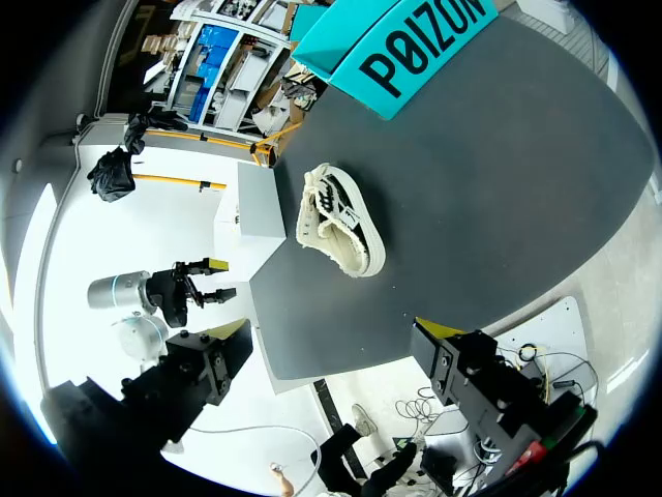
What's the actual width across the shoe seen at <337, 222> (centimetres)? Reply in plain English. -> Side to side, the width of the shoe seen at <337, 222> is about 13.7 cm.
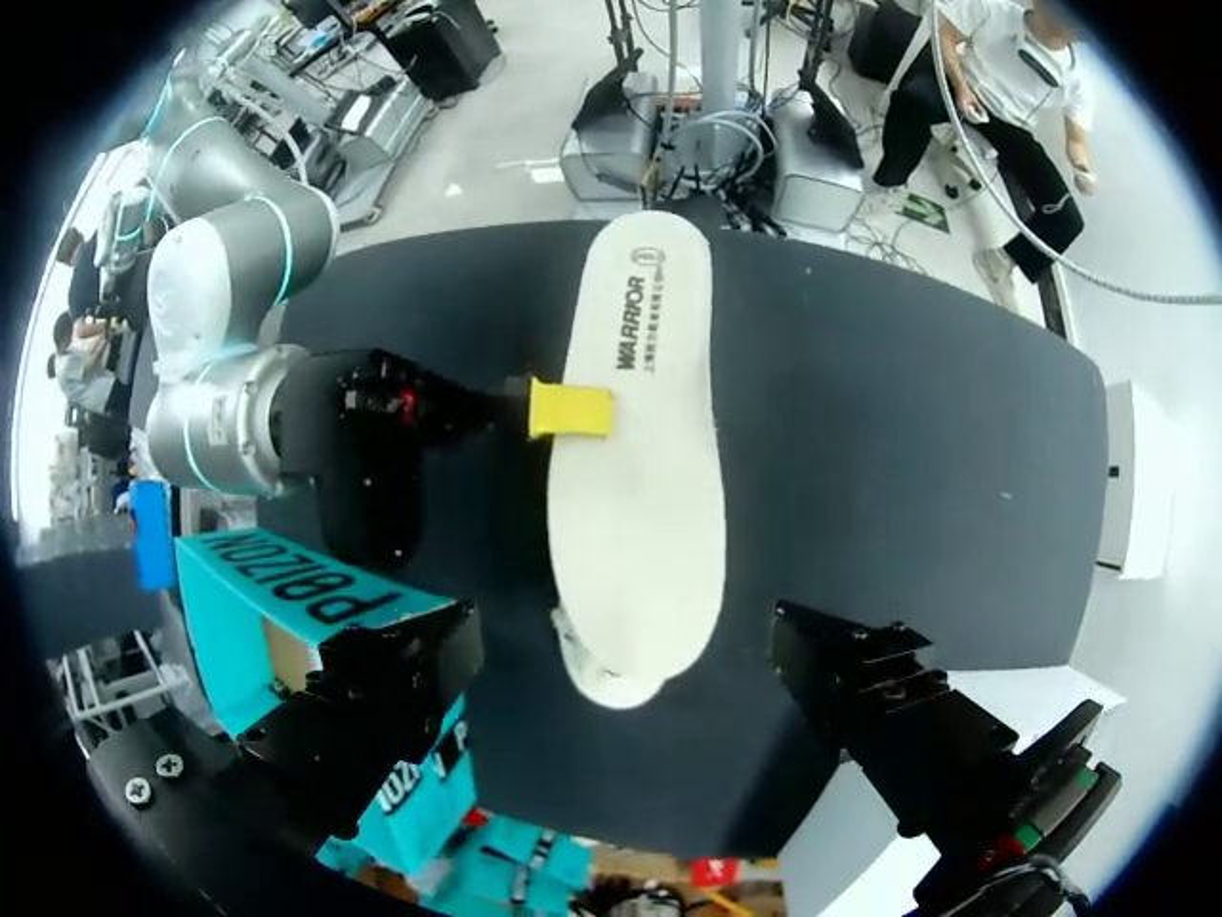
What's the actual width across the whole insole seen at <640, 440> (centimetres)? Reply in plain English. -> Side to side, the width of the whole insole seen at <640, 440> is about 7.9 cm.
